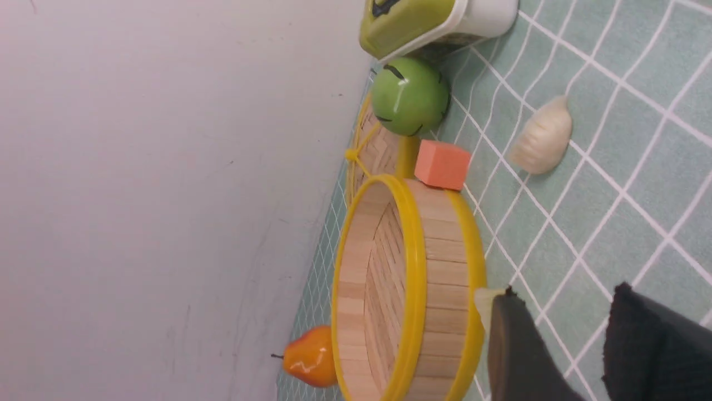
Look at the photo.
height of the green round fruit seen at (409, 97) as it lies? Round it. Roughly 3 inches
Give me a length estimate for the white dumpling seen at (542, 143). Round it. Roughly 2 inches
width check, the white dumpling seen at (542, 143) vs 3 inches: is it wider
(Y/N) N
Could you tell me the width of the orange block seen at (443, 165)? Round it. Roughly 2 inches
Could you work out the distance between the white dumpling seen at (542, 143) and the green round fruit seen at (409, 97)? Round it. Roughly 7 inches
